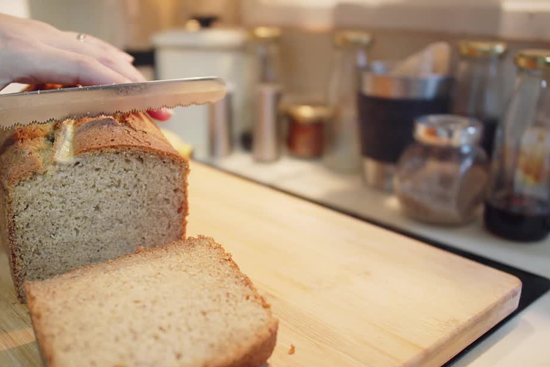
As the crow flies, the loaf of banana bread at (85, 193) to the sliced bread slice at (148, 326) is 11 cm.
The estimated depth of the sliced bread slice from the camera is 35 cm.
